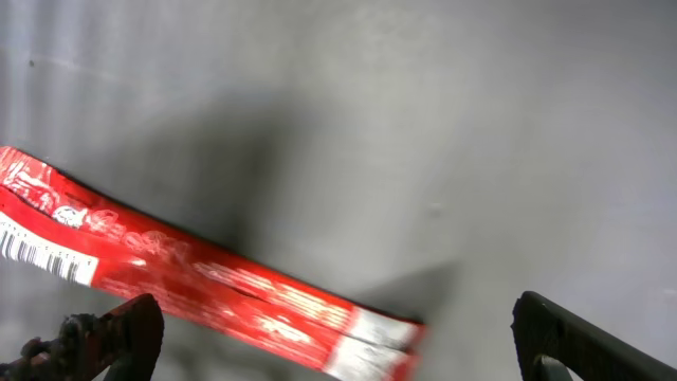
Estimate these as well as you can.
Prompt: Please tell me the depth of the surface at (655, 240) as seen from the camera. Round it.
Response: 16 centimeters

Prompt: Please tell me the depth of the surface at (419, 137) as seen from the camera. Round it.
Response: 14 centimeters

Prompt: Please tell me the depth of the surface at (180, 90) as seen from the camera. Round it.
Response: 13 centimeters

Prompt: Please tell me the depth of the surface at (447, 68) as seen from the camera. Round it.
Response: 13 centimeters

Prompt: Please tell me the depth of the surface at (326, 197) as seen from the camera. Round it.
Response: 14 centimeters

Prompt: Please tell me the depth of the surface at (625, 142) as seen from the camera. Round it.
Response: 15 centimeters

